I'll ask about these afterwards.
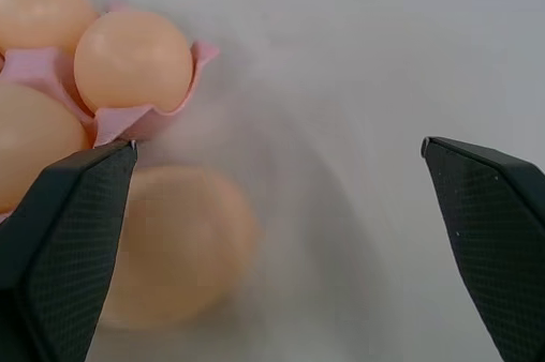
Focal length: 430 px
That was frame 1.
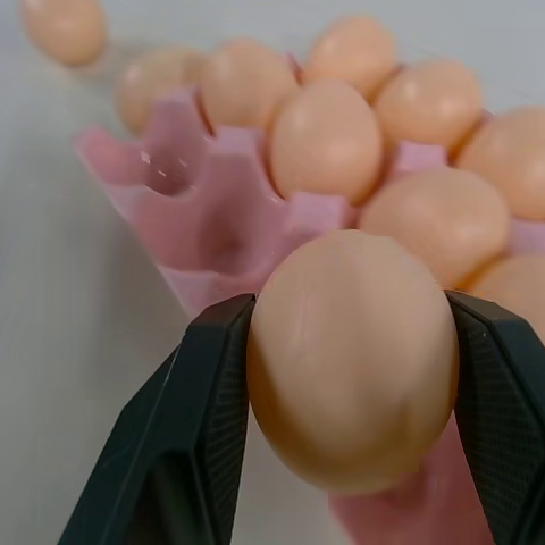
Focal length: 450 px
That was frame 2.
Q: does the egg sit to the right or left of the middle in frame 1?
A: left
